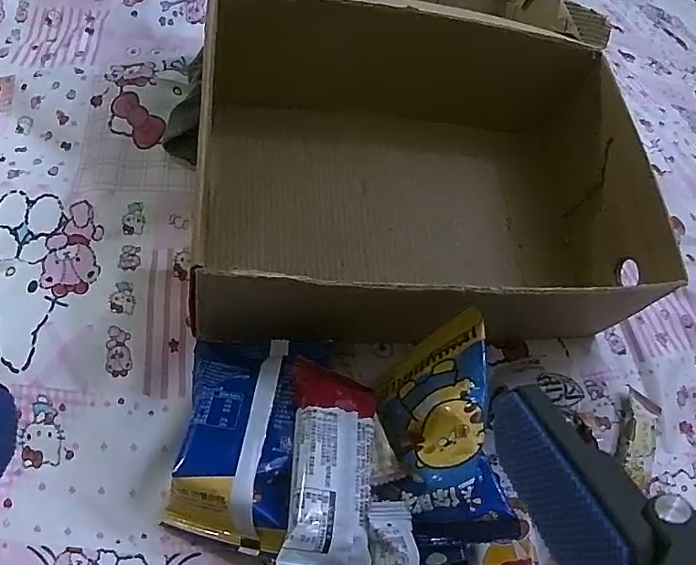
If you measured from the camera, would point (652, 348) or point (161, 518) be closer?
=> point (161, 518)
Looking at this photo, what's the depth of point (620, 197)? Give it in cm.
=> 35.6 cm
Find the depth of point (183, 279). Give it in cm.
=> 32.7 cm
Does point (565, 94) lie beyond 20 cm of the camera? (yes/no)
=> yes
